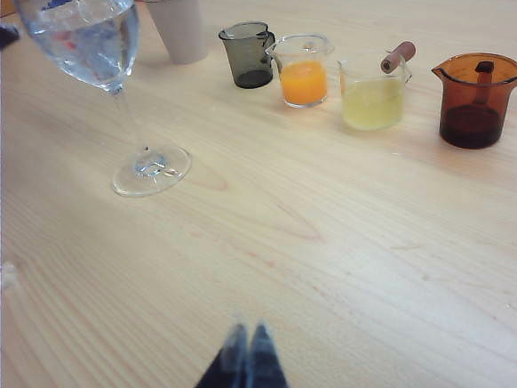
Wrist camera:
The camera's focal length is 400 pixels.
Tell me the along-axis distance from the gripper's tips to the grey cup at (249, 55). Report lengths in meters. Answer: 0.402 meters or so.
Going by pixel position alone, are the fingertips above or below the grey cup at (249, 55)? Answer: In the photo, the fingertips are below the grey cup at (249, 55).
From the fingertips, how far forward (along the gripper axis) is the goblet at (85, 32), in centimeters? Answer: 22.0 centimeters more.
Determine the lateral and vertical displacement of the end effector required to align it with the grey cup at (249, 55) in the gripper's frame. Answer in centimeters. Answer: Move 4.6 centimeters to the left and 4.6 centimeters down.
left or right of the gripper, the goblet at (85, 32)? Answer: The answer is left.
